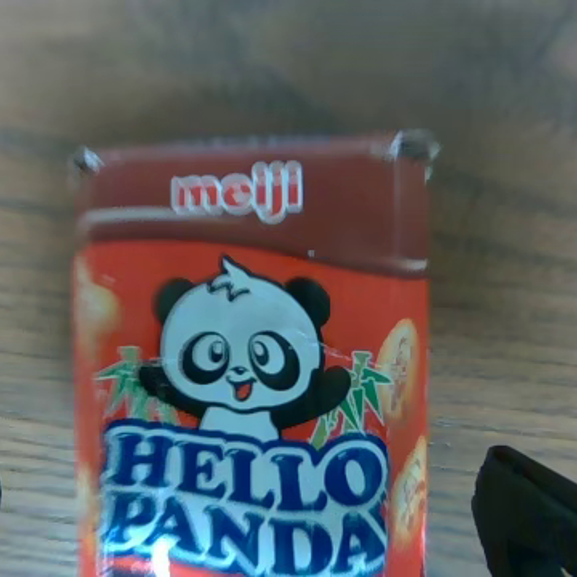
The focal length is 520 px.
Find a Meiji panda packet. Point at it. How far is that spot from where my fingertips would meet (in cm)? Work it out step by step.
Where the fingertips would meet: at (226, 473), depth: about 9.5 cm
Meiji panda packet: at (250, 258), depth: about 9.1 cm
Ahead = object depth - fingertip depth = 9.1 - 9.5 = -0.4 cm
Right of the fingertips: about 0.4 cm
Down from the fingertips: about -3.9 cm
Distance = sqrt(ahead^2 + right^2 + down^2) = sqrt((-0.4)^2 + 0.4^2 + (-3.9)^2) = 3.9 cm
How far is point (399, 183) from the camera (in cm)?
9.1
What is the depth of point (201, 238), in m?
0.09
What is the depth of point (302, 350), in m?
0.09
